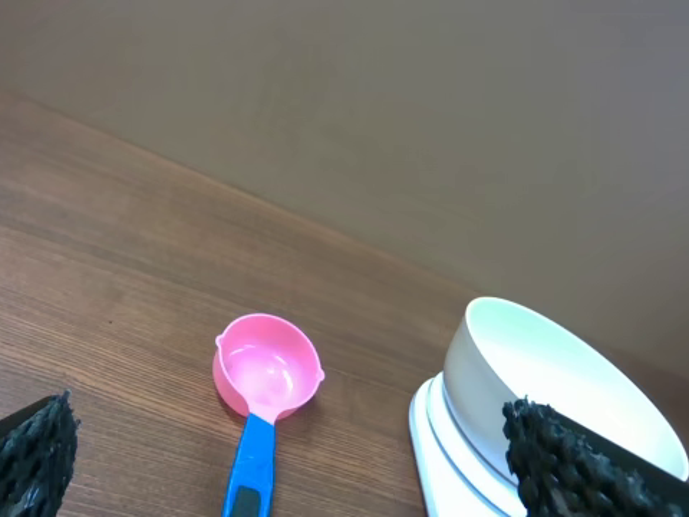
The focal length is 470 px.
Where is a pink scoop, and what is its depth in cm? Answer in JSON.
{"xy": [267, 372], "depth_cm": 34.2}
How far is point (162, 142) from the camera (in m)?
0.607
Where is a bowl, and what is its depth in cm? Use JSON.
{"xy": [517, 358], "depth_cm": 40.4}
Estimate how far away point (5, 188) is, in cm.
41.1
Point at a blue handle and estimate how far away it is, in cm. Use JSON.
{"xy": [249, 494], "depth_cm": 25.0}
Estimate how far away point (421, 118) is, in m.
0.564
